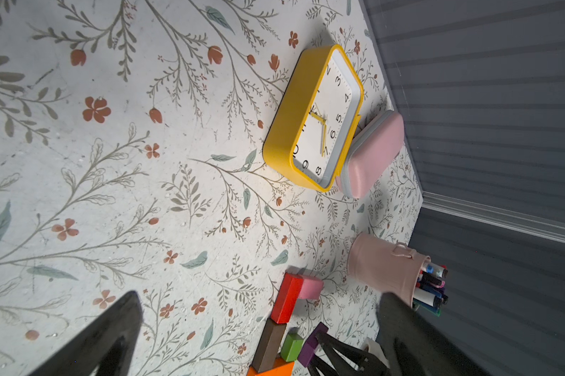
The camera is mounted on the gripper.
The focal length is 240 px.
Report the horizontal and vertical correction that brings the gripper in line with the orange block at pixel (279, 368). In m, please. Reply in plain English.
To center the orange block at pixel (279, 368) on the tool axis, the gripper moves 0.025 m right and 0.299 m down.
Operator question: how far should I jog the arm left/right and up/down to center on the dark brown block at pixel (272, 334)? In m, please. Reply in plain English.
Lining the jaws up with the dark brown block at pixel (272, 334) requires a translation of 0.015 m right and 0.236 m down.
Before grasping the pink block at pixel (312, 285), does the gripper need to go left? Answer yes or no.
no
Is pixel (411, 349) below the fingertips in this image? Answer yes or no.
Yes.
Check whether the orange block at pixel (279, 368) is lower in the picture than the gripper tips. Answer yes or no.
Yes.
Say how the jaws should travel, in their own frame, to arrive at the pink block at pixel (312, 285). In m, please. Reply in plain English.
In the end effector's own frame, reaching the pink block at pixel (312, 285) takes a move of 0.078 m right, 0.221 m down and 0.185 m forward.
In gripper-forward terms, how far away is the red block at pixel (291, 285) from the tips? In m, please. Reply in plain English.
In the pointing direction, the distance still to close between the jaws and the red block at pixel (291, 285) is 0.161 m.
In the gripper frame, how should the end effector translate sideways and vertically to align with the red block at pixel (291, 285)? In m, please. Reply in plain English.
The sideways and vertical offset from the gripper's axis to the red block at pixel (291, 285) is 0.041 m right and 0.191 m down.
